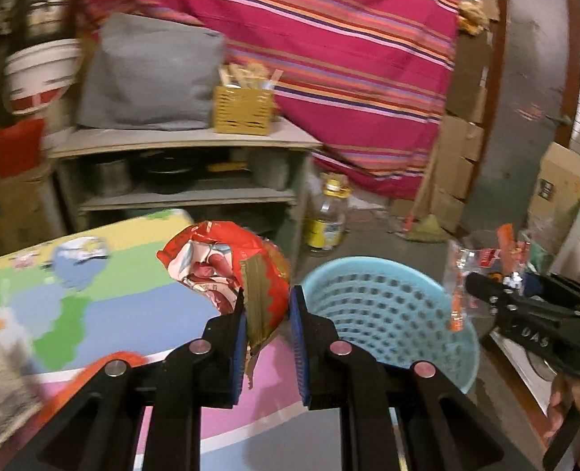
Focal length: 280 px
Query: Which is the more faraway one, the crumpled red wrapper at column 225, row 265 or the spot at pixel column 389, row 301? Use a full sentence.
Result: Of the crumpled red wrapper at column 225, row 265 and the spot at pixel column 389, row 301, the one farther from the camera is the spot at pixel column 389, row 301.
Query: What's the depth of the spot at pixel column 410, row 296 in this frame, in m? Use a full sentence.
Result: The spot at pixel column 410, row 296 has a depth from the camera of 0.40 m.
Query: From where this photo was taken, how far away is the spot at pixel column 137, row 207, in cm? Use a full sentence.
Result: Relative to the camera, the spot at pixel column 137, row 207 sits at a depth of 74 cm.
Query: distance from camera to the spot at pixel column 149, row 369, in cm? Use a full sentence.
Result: In this image, the depth of the spot at pixel column 149, row 369 is roughly 7 cm.
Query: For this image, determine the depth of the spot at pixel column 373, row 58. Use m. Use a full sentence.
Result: In camera coordinates, the spot at pixel column 373, row 58 has a depth of 0.99 m.
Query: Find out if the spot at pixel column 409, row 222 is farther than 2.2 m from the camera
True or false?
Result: False
